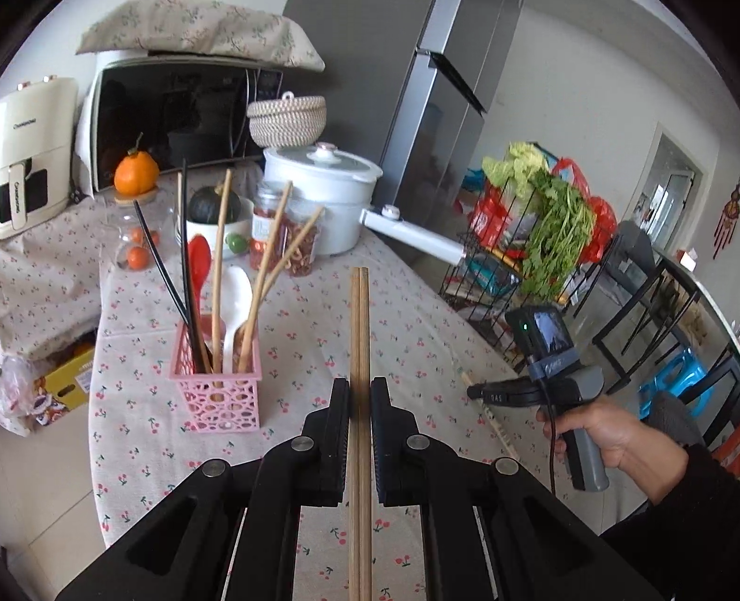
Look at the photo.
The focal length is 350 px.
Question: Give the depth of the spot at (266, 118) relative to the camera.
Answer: around 17.9 inches

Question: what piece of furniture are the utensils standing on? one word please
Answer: table

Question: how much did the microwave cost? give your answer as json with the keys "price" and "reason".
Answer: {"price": null, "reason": "can't tell what the microwave cost from a photo"}

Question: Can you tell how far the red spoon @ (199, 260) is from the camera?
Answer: around 8.1 inches

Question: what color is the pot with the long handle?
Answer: white

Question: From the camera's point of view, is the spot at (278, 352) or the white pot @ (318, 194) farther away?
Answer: the white pot @ (318, 194)

